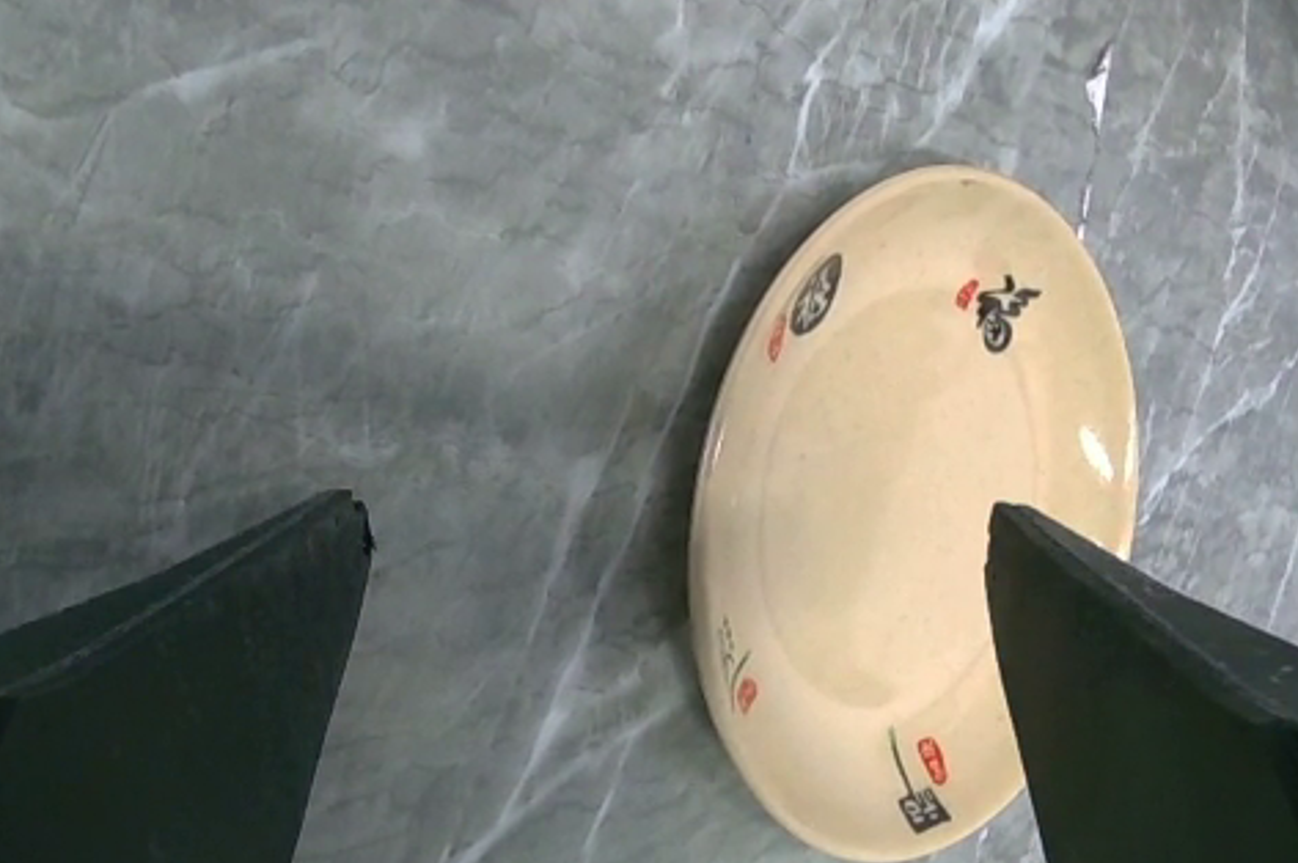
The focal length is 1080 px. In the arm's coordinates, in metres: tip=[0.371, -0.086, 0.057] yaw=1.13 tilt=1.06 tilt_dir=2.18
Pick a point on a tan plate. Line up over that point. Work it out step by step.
Tan plate: pixel (930, 366)
Going straight down, the gripper lands at: (505, 491)
Gap right in the picture ≈ 0.108 m
Gap up in the picture ≈ 0.022 m
Picture right, in the arm's axes = (cos(yaw), sin(yaw)) = (cos(1.13), sin(1.13)) = (0.427, 0.904)
Picture up, in the arm's axes = (-sin(yaw), cos(yaw)) = (-0.904, 0.427)
Move = gap right · picture right + gap up · picture up = 0.108 · (0.427, 0.904) + 0.022 · (-0.904, 0.427) = (0.026, 0.107) m
Target = tip + move = (0.371, -0.086) + (0.026, 0.107) = (0.397, 0.021) m
Length of the move = √(0.026² + 0.107²) = 0.110 m
Already lined up (within 0.02 m)? 0.110 ≥ 0.02, so no
